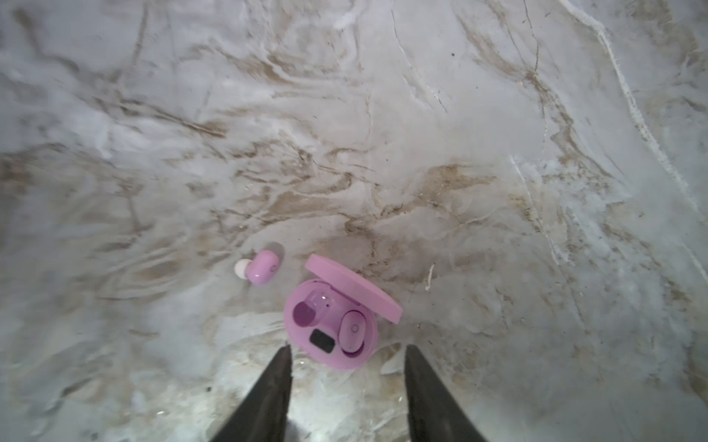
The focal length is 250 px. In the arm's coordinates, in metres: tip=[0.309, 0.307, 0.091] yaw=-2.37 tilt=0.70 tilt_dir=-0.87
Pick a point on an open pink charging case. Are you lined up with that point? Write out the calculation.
Open pink charging case: at (325, 355)
Spot straight below the gripper: (339, 332)
Gap right in the picture ≈ -0.008 m
Gap up in the picture ≈ -0.013 m
Picture right, in the arm's axes = (cos(yaw), sin(yaw)) = (cos(-2.37), sin(-2.37)) = (-0.717, -0.697)
Picture up, in the arm's axes = (-sin(yaw), cos(yaw)) = (0.697, -0.717)
Move = gap right × picture right + gap up × picture up = -0.008 × (-0.717, -0.697) + (-0.013) × (0.697, -0.717) = (-0.003, 0.015) m
Target = tip + move = (0.309, 0.307) + (-0.003, 0.015) = (0.306, 0.322) m
Distance to move = √((-0.003)² + 0.015²) = 0.015 m
Lined up (within 0.02 m)? 0.015 < 0.02, so yes
